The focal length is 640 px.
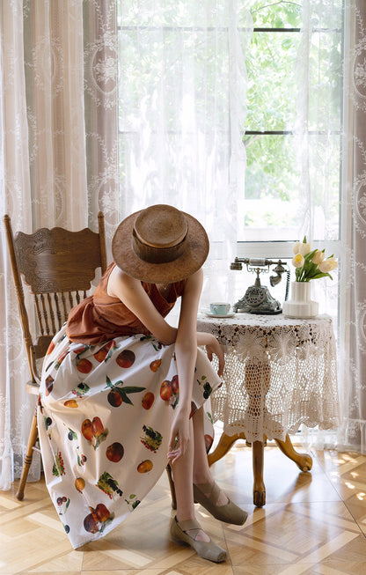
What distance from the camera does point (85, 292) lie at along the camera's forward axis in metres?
2.76

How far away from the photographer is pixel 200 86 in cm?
279

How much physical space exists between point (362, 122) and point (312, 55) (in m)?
0.38

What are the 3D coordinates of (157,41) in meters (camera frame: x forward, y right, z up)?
(2.77, -0.11, 1.07)

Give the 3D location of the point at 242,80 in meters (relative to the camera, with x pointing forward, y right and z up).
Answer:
(2.79, 0.26, 0.91)

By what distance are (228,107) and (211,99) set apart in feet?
0.27

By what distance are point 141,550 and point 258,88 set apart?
80.4 inches

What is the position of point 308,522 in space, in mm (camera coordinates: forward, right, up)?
(2258, 445, -834)

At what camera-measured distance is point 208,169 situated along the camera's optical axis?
2.84m

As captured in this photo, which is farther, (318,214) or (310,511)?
(318,214)

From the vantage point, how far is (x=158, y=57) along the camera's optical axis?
9.11 feet

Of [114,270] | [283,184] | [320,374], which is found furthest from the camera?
[283,184]

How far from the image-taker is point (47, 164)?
274cm

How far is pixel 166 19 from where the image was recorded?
2.77 m

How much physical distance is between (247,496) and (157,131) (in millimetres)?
1576

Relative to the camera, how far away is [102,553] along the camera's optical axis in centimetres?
205

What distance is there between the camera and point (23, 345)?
276cm

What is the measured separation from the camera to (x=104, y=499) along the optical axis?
2.04 meters

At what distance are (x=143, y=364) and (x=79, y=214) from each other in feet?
3.26

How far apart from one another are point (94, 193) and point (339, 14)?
4.47 ft

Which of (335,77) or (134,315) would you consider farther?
(335,77)

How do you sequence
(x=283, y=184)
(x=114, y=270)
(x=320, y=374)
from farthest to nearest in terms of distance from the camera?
1. (x=283, y=184)
2. (x=320, y=374)
3. (x=114, y=270)
